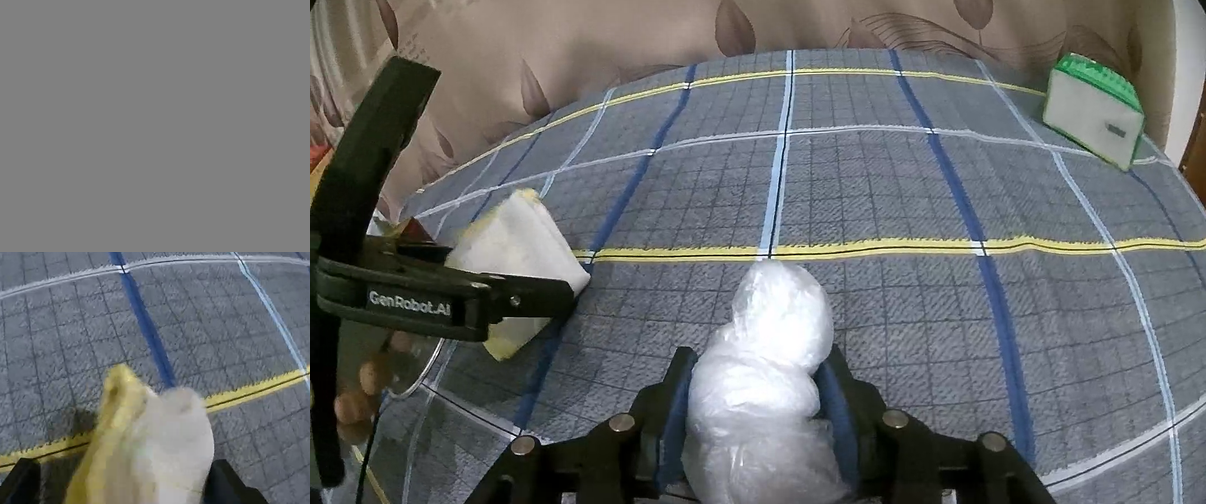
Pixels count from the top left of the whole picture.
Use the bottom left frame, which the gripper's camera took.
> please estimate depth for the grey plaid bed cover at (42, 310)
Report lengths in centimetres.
15.1 centimetres.
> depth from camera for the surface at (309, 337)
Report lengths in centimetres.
18.8 centimetres.
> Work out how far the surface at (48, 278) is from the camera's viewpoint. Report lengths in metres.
0.163 metres.
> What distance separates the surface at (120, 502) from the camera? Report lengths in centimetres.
8.8 centimetres.
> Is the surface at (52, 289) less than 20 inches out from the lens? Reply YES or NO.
YES.
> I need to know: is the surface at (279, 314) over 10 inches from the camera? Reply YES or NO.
NO.
